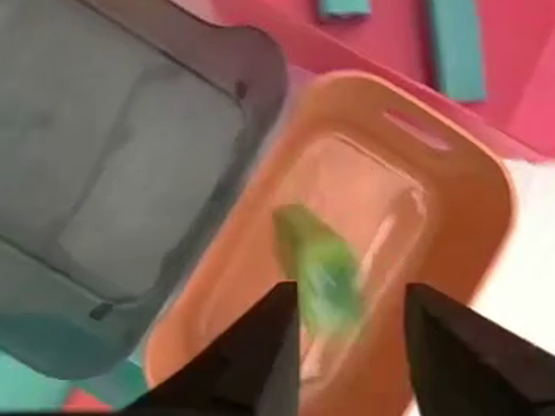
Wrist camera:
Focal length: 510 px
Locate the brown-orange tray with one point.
[425, 255]
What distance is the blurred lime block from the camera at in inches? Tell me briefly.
9.6 inches.
